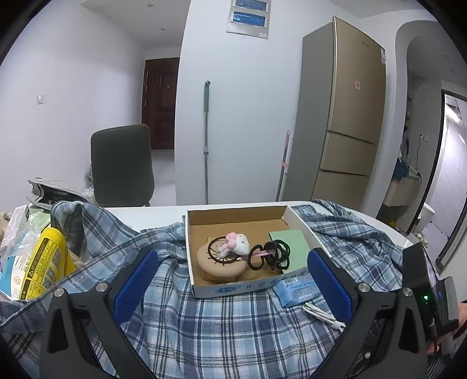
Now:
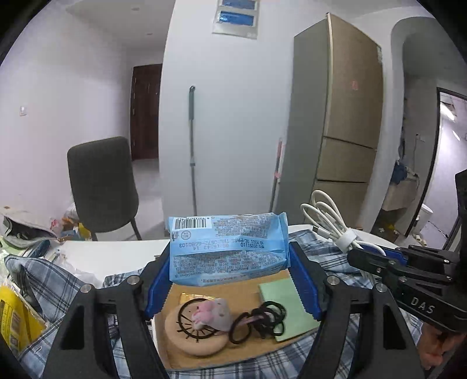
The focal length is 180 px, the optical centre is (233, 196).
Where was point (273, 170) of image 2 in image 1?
[280, 160]
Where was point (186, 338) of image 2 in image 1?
[214, 263]
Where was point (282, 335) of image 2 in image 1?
[287, 269]
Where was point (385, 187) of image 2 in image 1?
[386, 183]
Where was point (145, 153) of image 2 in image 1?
[155, 144]
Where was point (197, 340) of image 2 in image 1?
[223, 264]
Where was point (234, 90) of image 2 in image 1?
[246, 86]
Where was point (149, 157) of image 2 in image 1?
[158, 148]
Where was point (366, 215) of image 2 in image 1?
[368, 209]
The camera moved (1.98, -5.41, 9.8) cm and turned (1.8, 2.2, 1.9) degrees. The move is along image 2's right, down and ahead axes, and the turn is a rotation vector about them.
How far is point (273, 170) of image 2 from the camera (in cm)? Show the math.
Same point in image 1: (280, 160)
Lens distortion: small
Without the rotation = (280, 160) rotated by (-1.8, -2.2, -1.9) degrees = (271, 165)
Disparity in y = 165 - 170 = -5 px, too small to triangulate
Depth ~ 142.8 cm
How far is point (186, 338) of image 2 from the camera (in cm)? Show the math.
Same point in image 1: (214, 263)
Lens distortion: too large to triangulate
Depth ~ 15.3 cm
